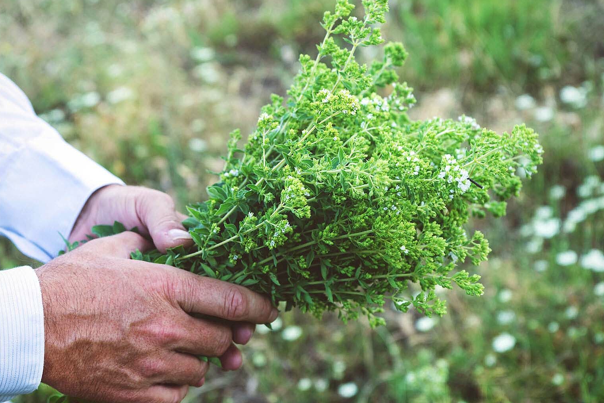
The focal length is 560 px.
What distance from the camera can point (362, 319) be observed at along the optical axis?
2542 millimetres

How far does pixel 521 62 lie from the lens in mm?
3391

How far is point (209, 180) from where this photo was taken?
3156mm

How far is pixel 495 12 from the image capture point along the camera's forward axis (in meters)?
3.51

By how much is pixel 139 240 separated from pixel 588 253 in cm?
203

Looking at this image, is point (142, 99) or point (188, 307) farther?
point (142, 99)

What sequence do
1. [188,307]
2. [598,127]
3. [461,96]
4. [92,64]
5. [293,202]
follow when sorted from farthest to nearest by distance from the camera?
[92,64], [461,96], [598,127], [188,307], [293,202]

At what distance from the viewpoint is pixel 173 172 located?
3234mm

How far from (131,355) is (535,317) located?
5.78 feet

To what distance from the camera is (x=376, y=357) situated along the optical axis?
8.05 ft

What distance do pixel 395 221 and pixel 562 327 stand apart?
1.60 meters

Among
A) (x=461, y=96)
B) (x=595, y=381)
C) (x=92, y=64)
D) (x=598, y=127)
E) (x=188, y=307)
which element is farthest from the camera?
(x=92, y=64)

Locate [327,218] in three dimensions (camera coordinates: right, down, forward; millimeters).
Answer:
(54, 37, 1187)

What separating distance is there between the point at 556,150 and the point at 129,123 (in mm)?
2428

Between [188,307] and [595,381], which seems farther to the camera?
[595,381]

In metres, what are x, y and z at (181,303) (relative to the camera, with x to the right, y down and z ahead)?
(-0.28, 0.24, 1.28)

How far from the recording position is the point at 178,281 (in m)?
1.27

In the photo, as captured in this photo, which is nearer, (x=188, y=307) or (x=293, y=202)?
(x=293, y=202)

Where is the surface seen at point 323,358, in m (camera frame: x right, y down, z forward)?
(0.10, 0.69, 2.44)

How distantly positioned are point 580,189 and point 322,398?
1.54m

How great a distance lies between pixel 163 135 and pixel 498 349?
2.26 metres

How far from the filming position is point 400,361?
237 cm

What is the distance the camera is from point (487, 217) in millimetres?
2862
